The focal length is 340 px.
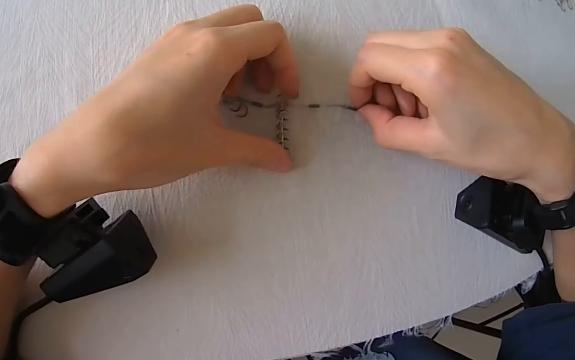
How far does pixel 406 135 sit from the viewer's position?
16.6 cm

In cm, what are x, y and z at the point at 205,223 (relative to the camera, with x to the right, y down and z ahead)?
(-4.6, 2.5, 18.8)

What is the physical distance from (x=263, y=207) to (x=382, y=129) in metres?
0.077

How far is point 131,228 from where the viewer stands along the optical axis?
157mm

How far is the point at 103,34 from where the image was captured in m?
0.179

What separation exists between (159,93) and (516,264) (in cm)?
25.8

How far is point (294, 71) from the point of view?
17.2 cm

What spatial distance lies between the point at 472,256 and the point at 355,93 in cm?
13.6

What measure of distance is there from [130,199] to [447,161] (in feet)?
0.570

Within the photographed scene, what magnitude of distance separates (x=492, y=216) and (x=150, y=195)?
19.8 centimetres

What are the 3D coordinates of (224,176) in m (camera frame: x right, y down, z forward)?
(-0.035, -0.002, 0.189)

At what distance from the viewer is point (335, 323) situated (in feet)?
0.642

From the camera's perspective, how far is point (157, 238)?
0.186 meters

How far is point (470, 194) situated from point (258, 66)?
0.148 metres

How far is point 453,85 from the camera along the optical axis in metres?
0.125

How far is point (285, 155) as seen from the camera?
0.587 ft

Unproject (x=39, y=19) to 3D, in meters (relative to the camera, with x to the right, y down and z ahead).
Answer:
(-0.174, -0.112, 0.174)

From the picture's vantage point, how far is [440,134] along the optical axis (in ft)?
0.494
